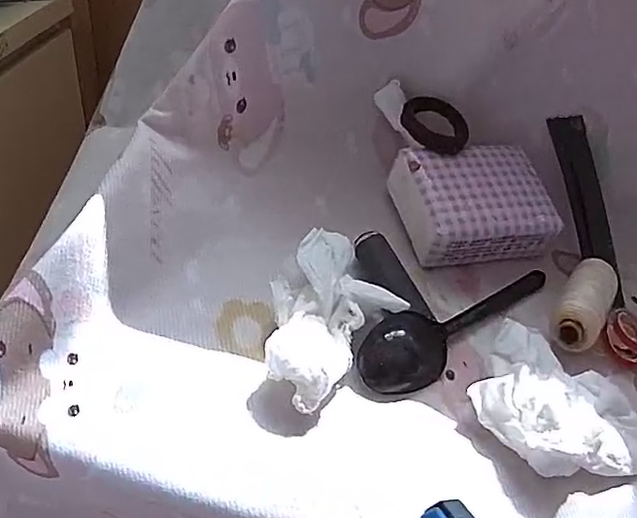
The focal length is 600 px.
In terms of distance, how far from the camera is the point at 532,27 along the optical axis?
27.0 cm

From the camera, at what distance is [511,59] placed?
0.283 metres

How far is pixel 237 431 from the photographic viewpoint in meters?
0.192

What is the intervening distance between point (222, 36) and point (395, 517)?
0.215 metres

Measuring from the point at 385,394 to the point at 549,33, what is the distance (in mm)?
203

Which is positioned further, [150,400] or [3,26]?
[3,26]

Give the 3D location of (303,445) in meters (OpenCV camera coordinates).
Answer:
(-0.004, 0.061, 0.191)

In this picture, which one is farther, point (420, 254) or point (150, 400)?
point (420, 254)

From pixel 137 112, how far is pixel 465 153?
0.188m

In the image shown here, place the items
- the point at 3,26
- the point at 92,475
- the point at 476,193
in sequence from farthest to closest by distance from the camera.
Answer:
the point at 3,26, the point at 476,193, the point at 92,475

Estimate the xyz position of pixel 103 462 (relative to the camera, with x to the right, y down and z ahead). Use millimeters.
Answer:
(-68, 66, 175)

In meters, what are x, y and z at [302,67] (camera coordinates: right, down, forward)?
(-0.004, -0.094, 0.286)

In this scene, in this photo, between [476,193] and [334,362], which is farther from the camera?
[476,193]

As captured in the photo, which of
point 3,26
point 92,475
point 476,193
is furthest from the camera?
point 3,26

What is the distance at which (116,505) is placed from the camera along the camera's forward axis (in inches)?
7.08

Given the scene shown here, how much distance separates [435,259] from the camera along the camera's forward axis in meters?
0.267

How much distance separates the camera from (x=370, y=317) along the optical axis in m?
0.227

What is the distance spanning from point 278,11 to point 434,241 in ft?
0.422

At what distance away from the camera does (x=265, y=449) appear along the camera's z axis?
188mm

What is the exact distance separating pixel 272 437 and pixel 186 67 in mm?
174

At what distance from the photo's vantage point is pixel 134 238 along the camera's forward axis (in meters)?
0.235

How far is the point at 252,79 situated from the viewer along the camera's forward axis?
0.276 meters

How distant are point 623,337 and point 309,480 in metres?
0.153
